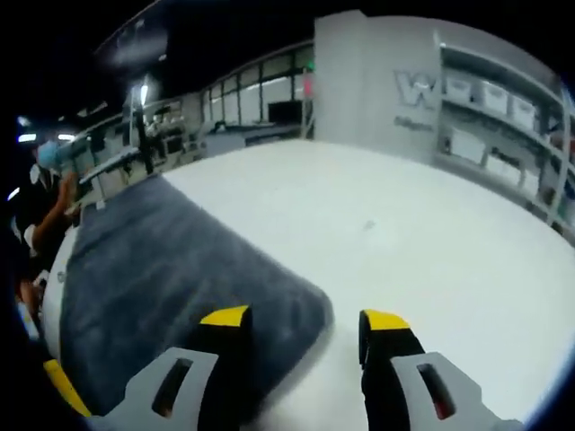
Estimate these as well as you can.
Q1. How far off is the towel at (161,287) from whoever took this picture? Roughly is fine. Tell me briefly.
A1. It's roughly 152 mm from the lens.

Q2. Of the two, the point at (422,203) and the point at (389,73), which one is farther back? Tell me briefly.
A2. The point at (389,73) is deeper.

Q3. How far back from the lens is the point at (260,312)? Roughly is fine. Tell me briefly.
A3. I'd estimate 141 mm.

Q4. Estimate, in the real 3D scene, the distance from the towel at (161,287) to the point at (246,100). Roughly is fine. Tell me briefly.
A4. I'd say 5076 mm.

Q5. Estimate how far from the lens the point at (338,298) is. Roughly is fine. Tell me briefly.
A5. The depth is 155 mm.

